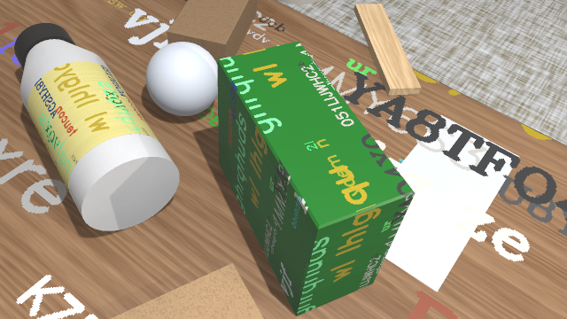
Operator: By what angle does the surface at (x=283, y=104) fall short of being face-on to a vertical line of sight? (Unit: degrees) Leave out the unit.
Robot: 0
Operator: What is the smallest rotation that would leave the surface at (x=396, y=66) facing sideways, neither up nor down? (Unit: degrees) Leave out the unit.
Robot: 90
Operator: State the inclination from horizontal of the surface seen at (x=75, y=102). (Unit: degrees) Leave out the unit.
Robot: 12
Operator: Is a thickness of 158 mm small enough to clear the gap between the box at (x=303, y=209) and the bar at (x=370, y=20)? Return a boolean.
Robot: False
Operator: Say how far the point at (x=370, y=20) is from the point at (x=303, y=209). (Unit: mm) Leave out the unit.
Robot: 220
